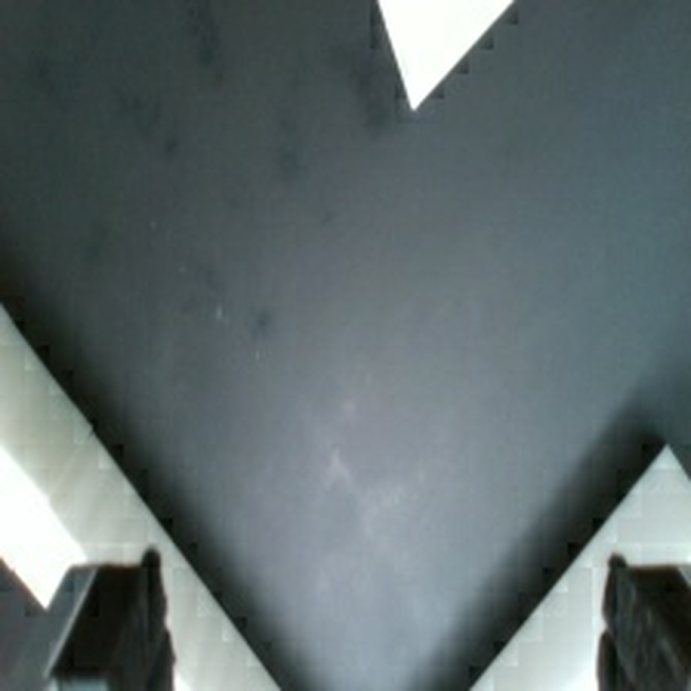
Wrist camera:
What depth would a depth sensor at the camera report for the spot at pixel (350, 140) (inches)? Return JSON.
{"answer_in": 6.4}
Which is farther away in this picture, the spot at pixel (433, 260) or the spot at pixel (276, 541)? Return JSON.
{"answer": "spot at pixel (276, 541)"}
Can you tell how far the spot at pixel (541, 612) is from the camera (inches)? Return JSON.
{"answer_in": 7.5}
